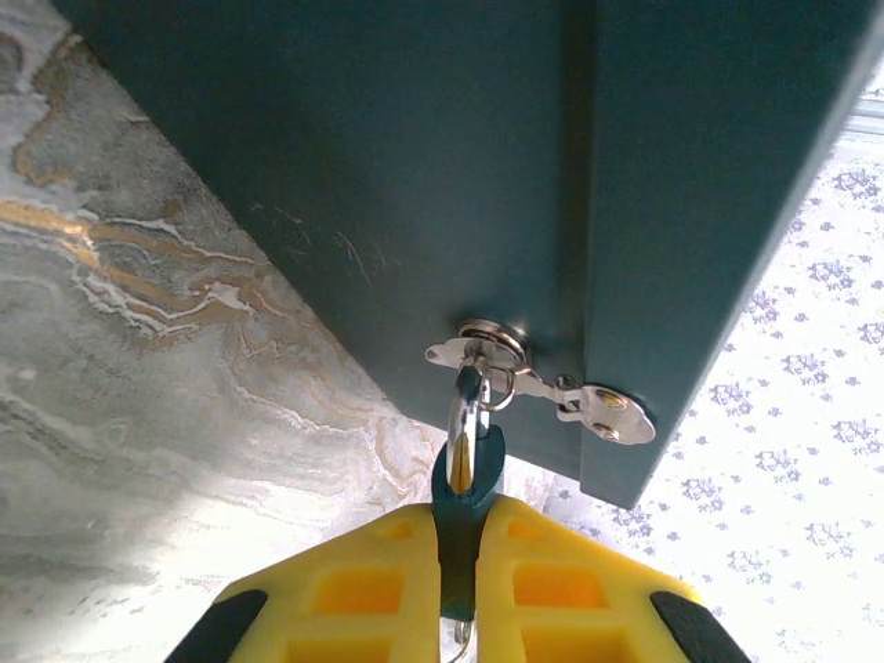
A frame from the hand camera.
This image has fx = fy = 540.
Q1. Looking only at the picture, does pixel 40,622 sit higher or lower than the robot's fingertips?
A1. Lower

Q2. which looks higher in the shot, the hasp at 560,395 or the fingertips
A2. The hasp at 560,395

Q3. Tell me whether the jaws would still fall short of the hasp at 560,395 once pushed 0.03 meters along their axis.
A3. No

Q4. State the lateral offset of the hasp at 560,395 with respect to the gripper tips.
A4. Right by 2.0 centimeters

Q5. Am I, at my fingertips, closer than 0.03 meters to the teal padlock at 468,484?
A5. Yes

